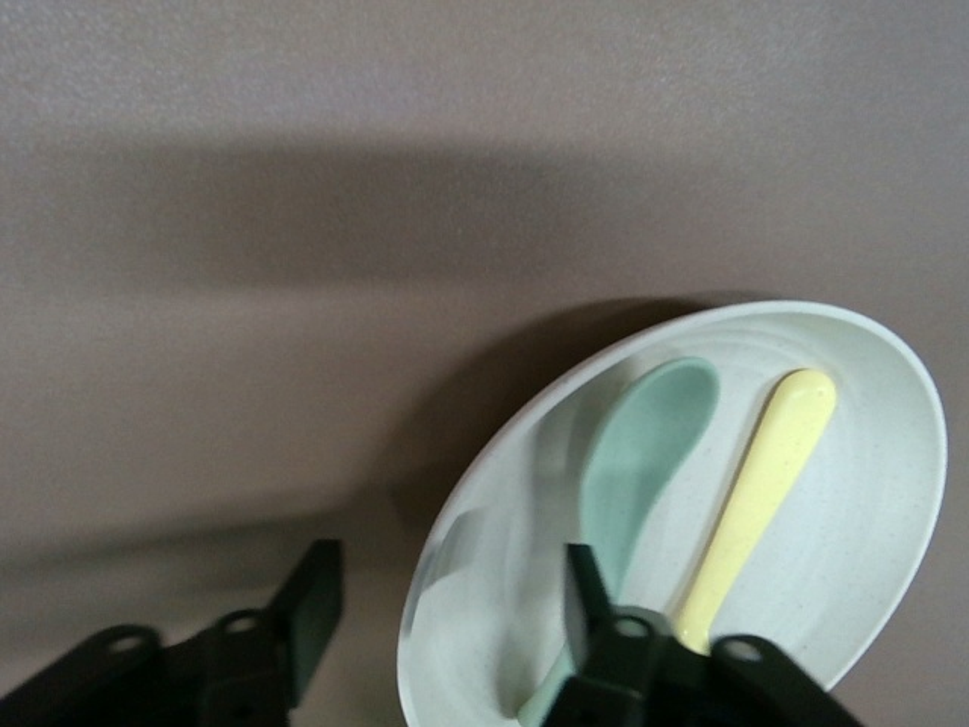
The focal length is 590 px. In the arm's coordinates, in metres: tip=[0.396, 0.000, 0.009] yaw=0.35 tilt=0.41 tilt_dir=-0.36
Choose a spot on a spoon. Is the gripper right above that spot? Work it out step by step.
Spoon: at (651, 449)
Where the gripper would land: (442, 566)
Error right in the picture ≈ 0.061 m
Error up in the picture ≈ 0.034 m
Picture right, in the arm's axes = (cos(yaw), sin(yaw)) = (cos(0.35), sin(0.35)) = (0.939, 0.343)
Picture up, in the arm's axes = (-sin(yaw), cos(yaw)) = (-0.343, 0.939)
Move = error right · picture right + error up · picture up = 0.061 · (0.939, 0.343) + 0.034 · (-0.343, 0.939) = (0.046, 0.053) m
Goal = tip + move = (0.396, 0.000) + (0.046, 0.053) = (0.442, 0.053) m
Length of the move = √(0.046² + 0.053²) = 0.070 m
Lined up (within 0.02 m)? 0.070 ≥ 0.02, so no
